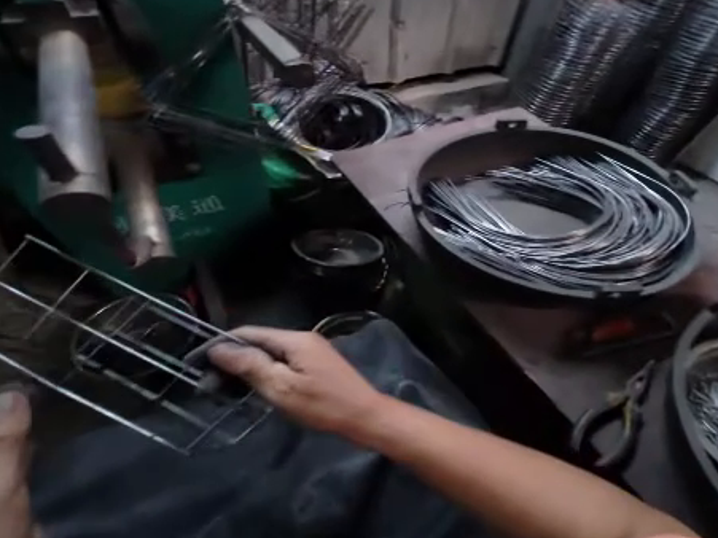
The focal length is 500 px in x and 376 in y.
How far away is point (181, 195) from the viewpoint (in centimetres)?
88.6

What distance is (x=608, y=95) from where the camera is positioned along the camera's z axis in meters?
1.488

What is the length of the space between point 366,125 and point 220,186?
43.5 centimetres

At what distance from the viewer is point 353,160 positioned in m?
0.840

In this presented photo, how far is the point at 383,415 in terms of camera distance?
0.336m

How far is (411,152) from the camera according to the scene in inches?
31.57

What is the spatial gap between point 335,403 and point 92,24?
1.693 feet

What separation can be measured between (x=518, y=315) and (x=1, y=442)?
52.3cm

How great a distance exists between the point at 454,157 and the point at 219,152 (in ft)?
1.186

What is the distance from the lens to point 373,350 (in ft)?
1.951

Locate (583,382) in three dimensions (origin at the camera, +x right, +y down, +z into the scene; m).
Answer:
(0.259, 0.166, 0.614)

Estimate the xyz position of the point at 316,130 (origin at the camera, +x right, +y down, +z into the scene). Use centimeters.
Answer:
(-12.4, -51.0, 135.3)

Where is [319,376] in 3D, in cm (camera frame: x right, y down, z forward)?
(-2.2, 8.0, 33.3)

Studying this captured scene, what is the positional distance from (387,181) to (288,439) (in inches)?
18.30

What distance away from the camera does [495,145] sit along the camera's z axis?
0.737 m

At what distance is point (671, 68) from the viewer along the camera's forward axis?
1.248 metres

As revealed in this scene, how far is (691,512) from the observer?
56.7 centimetres

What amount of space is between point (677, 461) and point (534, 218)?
1.321ft
